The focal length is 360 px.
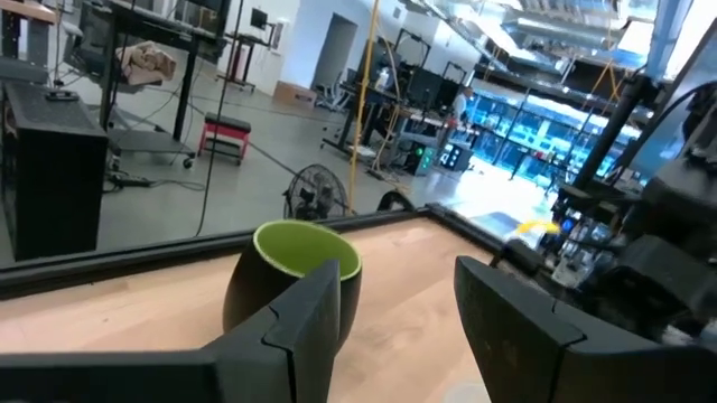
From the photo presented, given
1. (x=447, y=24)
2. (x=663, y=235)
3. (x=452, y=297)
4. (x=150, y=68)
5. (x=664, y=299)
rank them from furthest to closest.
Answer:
(x=447, y=24) → (x=150, y=68) → (x=452, y=297) → (x=663, y=235) → (x=664, y=299)

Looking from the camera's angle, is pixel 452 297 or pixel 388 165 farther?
pixel 388 165

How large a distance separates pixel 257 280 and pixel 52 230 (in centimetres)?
166.4

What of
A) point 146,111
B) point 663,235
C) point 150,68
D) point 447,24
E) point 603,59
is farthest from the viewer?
point 447,24

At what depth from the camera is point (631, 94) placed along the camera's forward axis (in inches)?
45.56

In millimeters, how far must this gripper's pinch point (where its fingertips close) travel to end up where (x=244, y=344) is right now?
59

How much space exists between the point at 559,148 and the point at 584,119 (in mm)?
422

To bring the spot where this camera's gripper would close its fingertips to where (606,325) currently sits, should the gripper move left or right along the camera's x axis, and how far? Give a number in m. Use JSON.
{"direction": "right", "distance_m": 0.034}

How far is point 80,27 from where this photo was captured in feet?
8.26

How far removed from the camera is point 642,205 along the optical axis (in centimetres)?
29.5

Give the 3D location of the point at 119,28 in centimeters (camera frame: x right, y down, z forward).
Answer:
(-158.7, -116.0, 234.9)

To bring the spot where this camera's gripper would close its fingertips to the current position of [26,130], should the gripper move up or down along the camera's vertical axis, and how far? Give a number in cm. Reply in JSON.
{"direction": "up", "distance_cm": 27.9}

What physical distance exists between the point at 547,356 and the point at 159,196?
2669mm

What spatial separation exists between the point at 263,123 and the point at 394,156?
1.76 m

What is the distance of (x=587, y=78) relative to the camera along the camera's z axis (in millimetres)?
4345

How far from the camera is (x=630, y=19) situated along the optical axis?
3.71 m

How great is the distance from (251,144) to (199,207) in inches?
65.09

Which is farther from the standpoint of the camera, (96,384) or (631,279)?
(631,279)

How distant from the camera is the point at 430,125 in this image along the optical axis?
488.0 centimetres

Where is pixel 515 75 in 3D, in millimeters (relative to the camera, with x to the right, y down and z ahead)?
(2055, -1731, 4802)

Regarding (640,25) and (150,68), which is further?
(640,25)

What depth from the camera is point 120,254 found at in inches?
12.99

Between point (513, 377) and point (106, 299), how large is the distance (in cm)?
33.3

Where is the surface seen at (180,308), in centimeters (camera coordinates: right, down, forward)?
(-16.0, 9.1, 31.9)

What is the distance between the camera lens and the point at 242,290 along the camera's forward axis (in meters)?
0.25

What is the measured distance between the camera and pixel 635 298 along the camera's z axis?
0.27 meters

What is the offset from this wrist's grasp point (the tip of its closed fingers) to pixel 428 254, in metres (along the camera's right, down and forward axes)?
(0.107, 0.067, 0.525)
